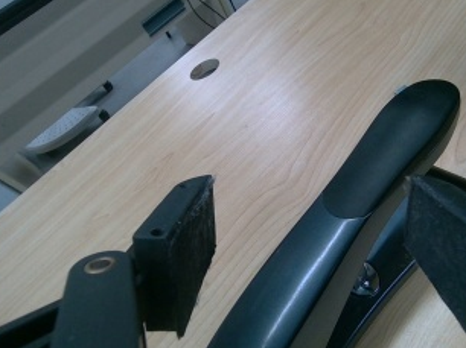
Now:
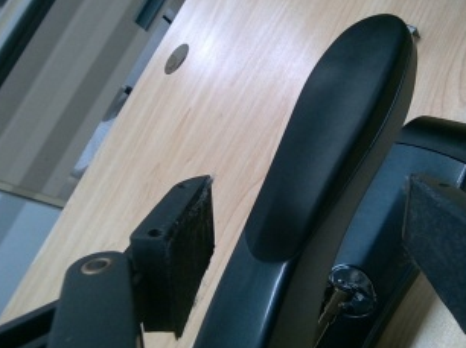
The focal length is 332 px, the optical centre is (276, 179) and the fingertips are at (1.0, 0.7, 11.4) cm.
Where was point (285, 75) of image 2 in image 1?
[314, 108]
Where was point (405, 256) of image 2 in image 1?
[407, 256]
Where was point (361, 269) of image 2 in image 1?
[369, 264]
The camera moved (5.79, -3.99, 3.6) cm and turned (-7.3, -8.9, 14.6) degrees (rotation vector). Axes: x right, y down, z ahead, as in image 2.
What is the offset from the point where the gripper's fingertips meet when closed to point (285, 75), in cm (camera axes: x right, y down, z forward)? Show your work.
Match in image 1: (314, 108)
Lens distortion: small
With the camera's turn undone = (314, 108) rotated by (7.3, 8.9, -14.6) degrees = (343, 45)
Parallax in x = 343 - 285 = 58 px
Pixels from centre = 343 - 276 = 67 px
Depth = (focal length * move right - pixels from centre * move ahead) / parallax = (332 * 5.79 - 67 * 3.6) / 58 = (1922.28 - 241.2) / 58 = 1681.08 / 58 = 29.0 cm
Right of the camera = (x - centre x) * depth / focal length = (285 - 276) * 29.0 / 332 = 0.8 cm
Down from the camera = (y - centre y) * depth / focal length = (75 - 179) * 29.0 / 332 = -9.1 cm
From the fingertips = (right, down, depth) - fingertips = (0.8, -9.1, 29.0) - (1.0, 0.7, 11.4) = (-0.2, -9.8, 17.6) cm
Is that point where the fingertips would close? no
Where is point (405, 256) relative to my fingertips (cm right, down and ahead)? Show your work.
Match in image 1: (407, 256)
Lens distortion: small
With the camera's turn undone = (407, 256) rotated by (7.3, 8.9, -14.6) degrees = (479, 173)
Parallax in y = 173 - 256 = -83 px
Pixels from centre = 173 - 179 = -6 px
Depth = (focal length * move down - pixels from centre * move ahead) / parallax = (332 * (-3.99) - (-6) * 3.6) / (-83) = (-1324.68 - (-21.6)) / (-83) = -1303.08 / (-83) = 15.7 cm
Right of the camera = (x - centre x) * depth / focal length = (405 - 276) * 15.7 / 332 = 6.1 cm
Down from the camera = (y - centre y) * depth / focal length = (256 - 179) * 15.7 / 332 = 3.6 cm
From the fingertips = (right, down, depth) - fingertips = (6.1, 3.6, 15.7) - (1.0, 0.7, 11.4) = (5.1, 2.9, 4.3) cm
Is that point where the fingertips would close? no
